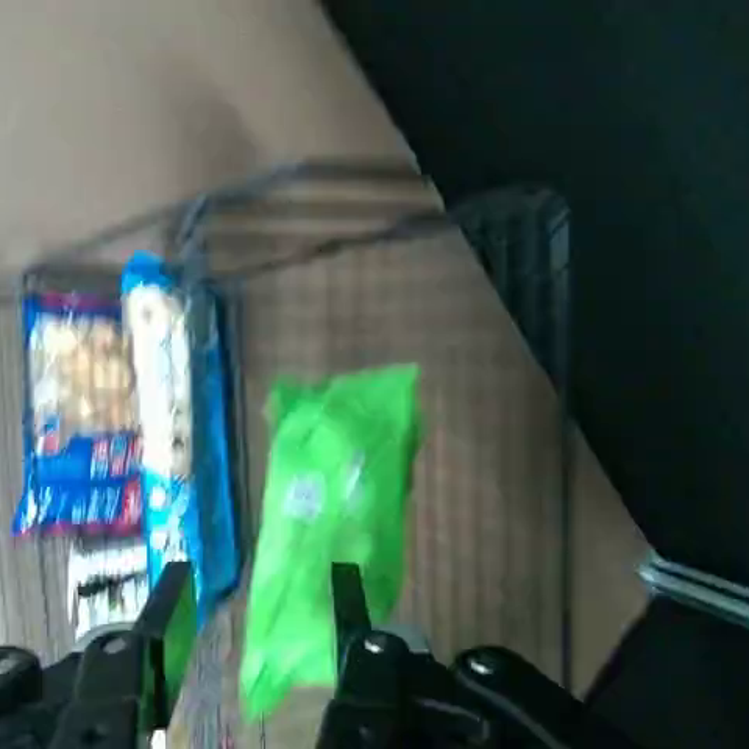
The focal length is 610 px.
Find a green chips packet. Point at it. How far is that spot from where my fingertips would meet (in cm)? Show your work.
Where the fingertips would meet: pixel (265, 588), depth ≈ 15.6 cm
Green chips packet: pixel (328, 467), depth ≈ 20.8 cm
Ahead = object depth − fingertip depth = 20.8 − 15.6 = 5.2 cm
Right of the fingertips ≈ 1.9 cm
Down from the fingertips ≈ -2.4 cm
Distance = √(ahead² + right² + down²) = √(5.2² + 1.9² + (-2.4)²) = 6.0 cm
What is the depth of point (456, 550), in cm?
72.6
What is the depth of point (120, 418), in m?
0.499
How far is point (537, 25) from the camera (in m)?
0.474
